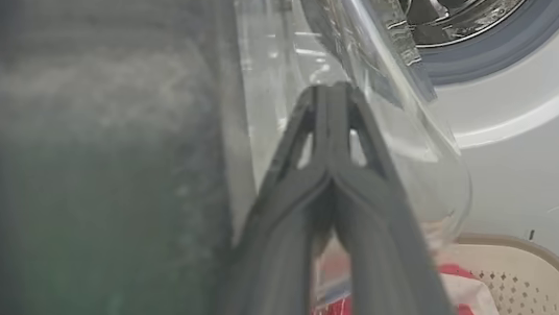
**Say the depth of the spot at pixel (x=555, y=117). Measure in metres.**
0.558 m

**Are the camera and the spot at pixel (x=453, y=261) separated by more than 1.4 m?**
no

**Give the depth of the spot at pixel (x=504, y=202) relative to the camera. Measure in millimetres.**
642 mm

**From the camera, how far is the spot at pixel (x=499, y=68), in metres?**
0.550 m

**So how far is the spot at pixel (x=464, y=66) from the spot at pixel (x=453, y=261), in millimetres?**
233 mm

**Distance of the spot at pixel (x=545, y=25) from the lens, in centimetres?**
51.3 cm

